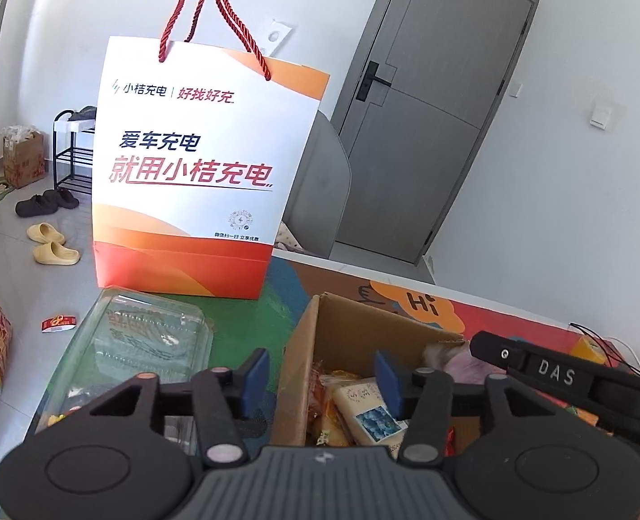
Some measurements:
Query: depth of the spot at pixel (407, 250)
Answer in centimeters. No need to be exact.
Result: The spot at pixel (407, 250) sits about 219 centimeters away.
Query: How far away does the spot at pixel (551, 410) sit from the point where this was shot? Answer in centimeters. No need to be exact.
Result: It's roughly 7 centimeters from the lens.
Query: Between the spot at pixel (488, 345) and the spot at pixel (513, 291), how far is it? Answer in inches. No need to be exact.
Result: About 52 inches apart.
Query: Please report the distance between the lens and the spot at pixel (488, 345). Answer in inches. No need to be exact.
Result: It's 7 inches away.
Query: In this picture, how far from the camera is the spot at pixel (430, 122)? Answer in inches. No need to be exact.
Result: 68 inches or so.
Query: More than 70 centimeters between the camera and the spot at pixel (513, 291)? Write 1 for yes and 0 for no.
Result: 1
